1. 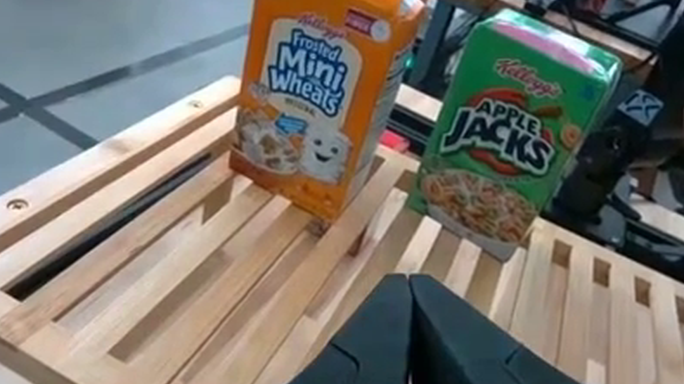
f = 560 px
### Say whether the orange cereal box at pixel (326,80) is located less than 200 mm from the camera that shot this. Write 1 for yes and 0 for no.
0

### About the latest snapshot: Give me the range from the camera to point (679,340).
308 mm

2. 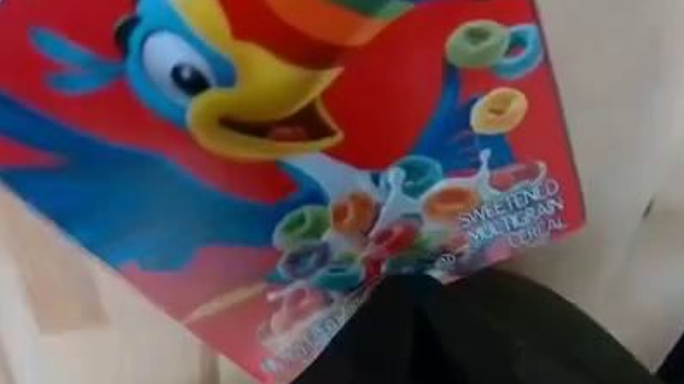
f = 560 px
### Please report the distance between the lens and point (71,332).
152 mm

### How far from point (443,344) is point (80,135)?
57 mm

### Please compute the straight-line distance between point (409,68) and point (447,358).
40 mm

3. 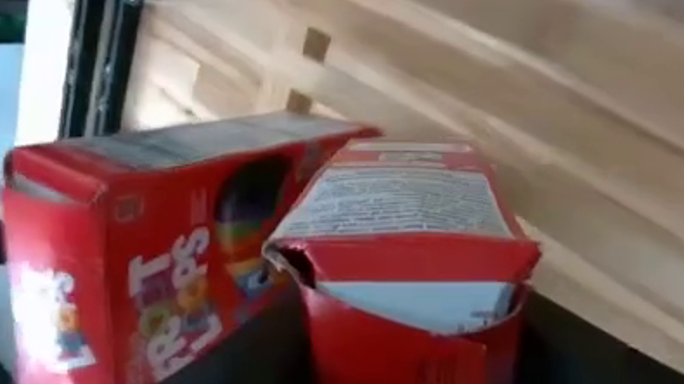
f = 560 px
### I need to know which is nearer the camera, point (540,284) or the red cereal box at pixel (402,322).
The red cereal box at pixel (402,322)

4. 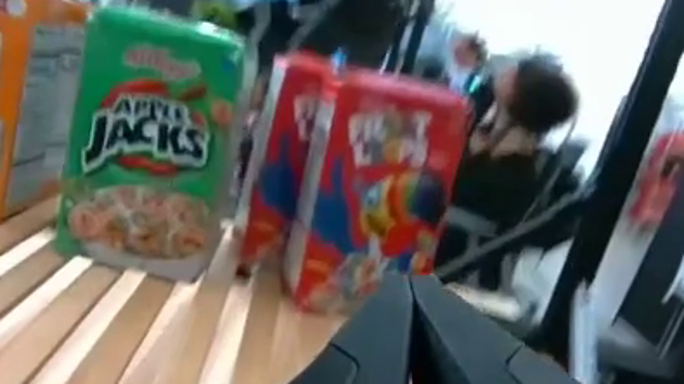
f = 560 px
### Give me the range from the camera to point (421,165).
293 mm

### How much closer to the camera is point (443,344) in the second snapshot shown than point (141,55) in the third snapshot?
475 mm

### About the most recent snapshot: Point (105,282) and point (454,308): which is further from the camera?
Point (105,282)

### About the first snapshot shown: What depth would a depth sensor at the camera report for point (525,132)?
289 mm

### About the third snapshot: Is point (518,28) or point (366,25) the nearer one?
Point (518,28)

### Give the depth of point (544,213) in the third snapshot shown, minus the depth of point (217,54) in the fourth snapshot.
84 mm

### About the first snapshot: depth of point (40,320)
224 mm

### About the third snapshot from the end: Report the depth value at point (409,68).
80 mm

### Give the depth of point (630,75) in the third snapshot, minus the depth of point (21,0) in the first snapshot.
-2343 mm

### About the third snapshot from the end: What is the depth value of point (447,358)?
73 mm

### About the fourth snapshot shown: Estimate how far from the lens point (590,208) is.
737 mm

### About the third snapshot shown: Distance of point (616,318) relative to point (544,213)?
79 mm

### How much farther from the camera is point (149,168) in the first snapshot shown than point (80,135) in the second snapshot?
238 mm

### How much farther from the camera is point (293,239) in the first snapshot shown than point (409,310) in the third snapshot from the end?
212 mm

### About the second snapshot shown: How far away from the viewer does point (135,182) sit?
84 mm

